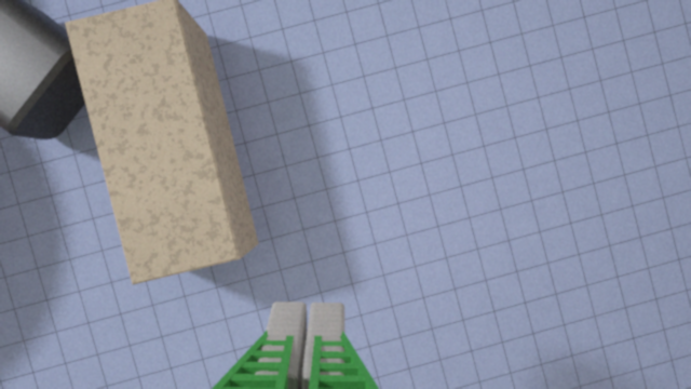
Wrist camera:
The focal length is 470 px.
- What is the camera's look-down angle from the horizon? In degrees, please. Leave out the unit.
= 88
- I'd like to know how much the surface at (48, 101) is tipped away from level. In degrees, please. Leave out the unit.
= 90
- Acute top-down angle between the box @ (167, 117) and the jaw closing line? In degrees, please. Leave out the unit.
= 76
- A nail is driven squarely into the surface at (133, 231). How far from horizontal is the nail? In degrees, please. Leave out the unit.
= 90
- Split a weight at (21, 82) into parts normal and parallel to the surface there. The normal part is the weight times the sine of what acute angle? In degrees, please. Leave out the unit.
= 90
